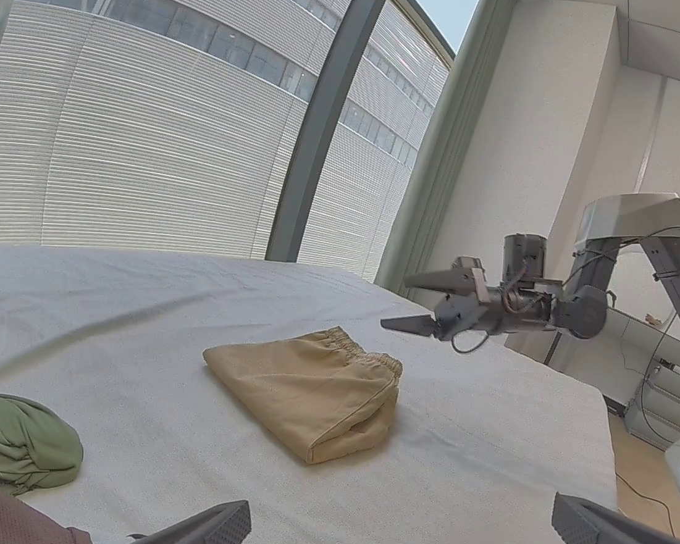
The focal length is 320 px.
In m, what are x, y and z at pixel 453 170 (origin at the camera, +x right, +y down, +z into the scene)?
(0.754, -0.724, 2.136)

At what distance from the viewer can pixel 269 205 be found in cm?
162.0

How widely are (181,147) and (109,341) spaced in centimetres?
101.4

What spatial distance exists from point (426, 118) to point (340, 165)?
0.844 m

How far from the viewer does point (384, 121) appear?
1.872 m

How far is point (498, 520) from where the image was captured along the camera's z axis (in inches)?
10.62

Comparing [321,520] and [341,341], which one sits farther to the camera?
[341,341]

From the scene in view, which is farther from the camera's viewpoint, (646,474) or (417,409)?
(646,474)

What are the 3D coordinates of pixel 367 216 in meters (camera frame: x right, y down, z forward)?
(0.168, -0.349, 2.022)

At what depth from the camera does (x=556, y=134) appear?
1.822 metres

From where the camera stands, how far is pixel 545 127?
1.870 m

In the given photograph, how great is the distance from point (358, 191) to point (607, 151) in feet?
7.196

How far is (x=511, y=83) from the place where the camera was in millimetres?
2020

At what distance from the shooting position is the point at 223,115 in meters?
1.305

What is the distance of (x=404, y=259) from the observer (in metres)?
2.091

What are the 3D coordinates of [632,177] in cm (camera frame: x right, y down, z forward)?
(233.4, -93.1, 200.1)

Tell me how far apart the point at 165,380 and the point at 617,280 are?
9.413 ft

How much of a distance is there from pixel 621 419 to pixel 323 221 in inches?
106.48

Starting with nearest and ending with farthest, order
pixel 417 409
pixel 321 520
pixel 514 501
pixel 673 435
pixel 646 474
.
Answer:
pixel 321 520
pixel 514 501
pixel 417 409
pixel 646 474
pixel 673 435

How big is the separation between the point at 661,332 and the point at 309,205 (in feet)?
8.115

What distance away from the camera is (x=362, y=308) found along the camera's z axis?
1.094 metres

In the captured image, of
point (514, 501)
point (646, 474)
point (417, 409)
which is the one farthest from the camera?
point (646, 474)

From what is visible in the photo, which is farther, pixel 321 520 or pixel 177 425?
pixel 177 425
